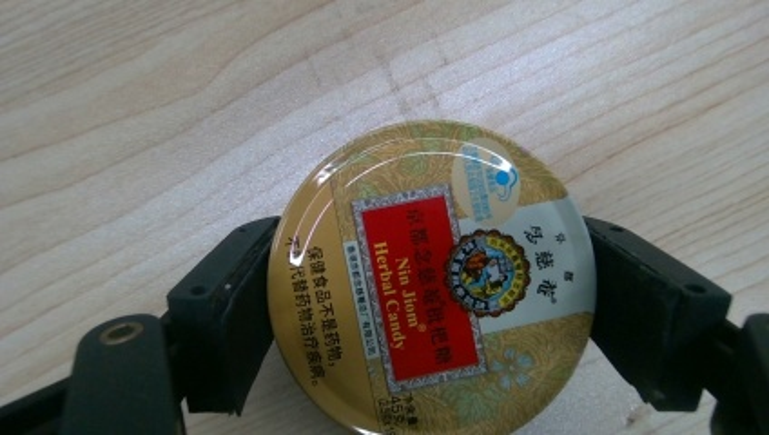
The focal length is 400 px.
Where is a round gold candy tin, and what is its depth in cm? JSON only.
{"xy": [430, 285], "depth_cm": 7.4}
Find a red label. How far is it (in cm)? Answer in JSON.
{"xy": [408, 240], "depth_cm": 7.4}
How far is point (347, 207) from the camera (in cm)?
7.4
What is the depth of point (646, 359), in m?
0.068
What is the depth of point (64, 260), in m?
0.111
